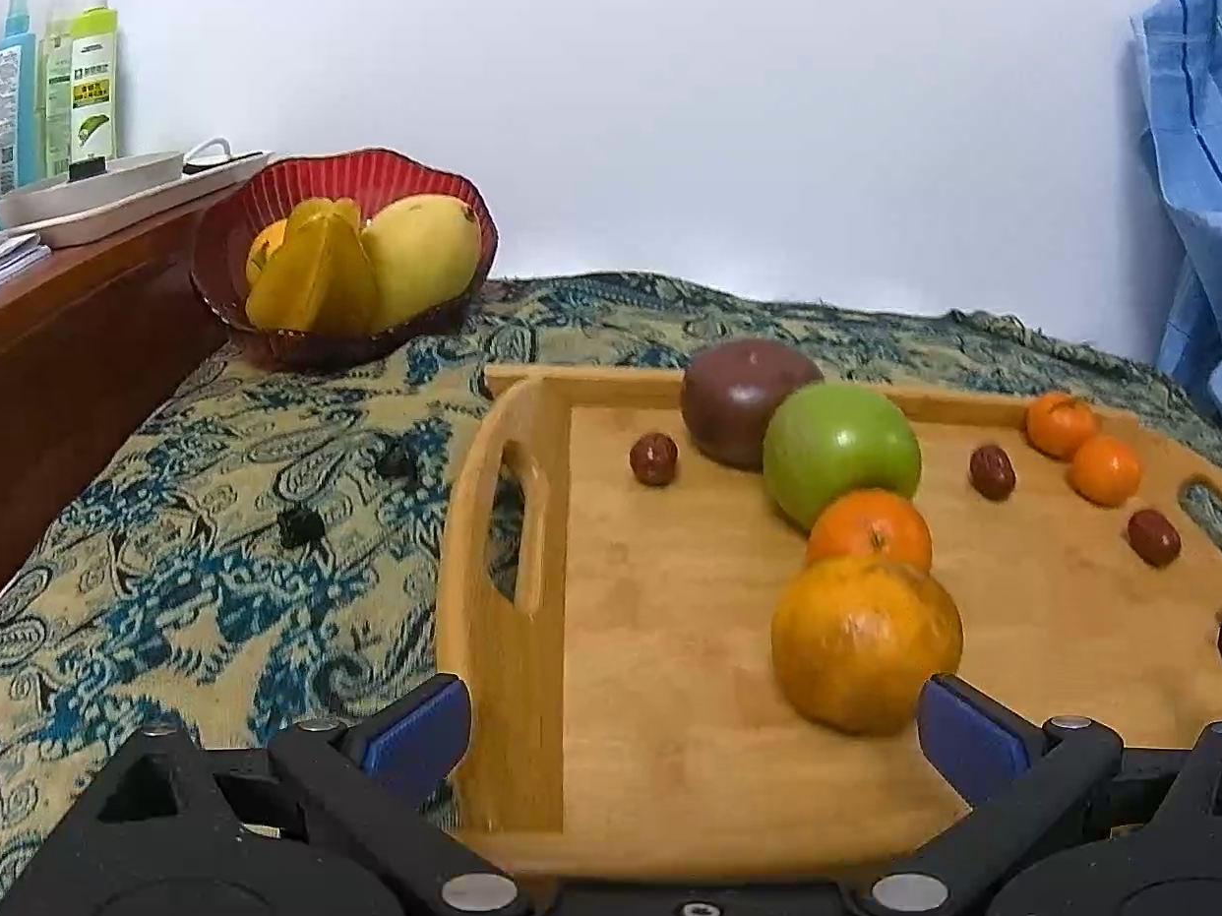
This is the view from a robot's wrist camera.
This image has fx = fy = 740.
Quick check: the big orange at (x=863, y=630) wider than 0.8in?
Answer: Yes
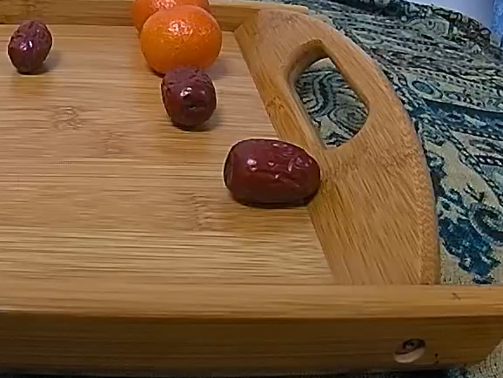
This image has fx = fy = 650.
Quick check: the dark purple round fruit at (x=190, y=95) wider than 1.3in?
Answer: No
